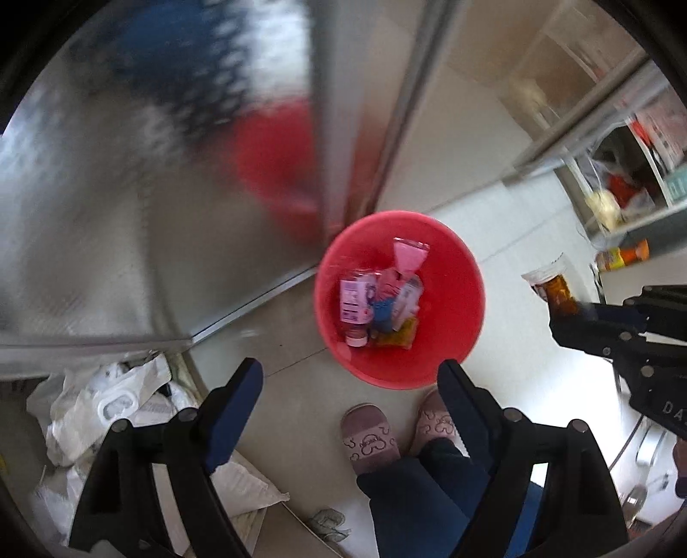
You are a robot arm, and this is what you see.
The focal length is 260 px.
**Work out whether point (x=325, y=228) or point (x=227, y=215) is the more distant one.**
point (x=325, y=228)

**From this vantage point, how far off is point (x=399, y=414) in metres?**
approximately 0.478 metres

**Compute the depth of point (x=423, y=246) in camera coordinates. Give it in metres.**
approximately 0.336 metres

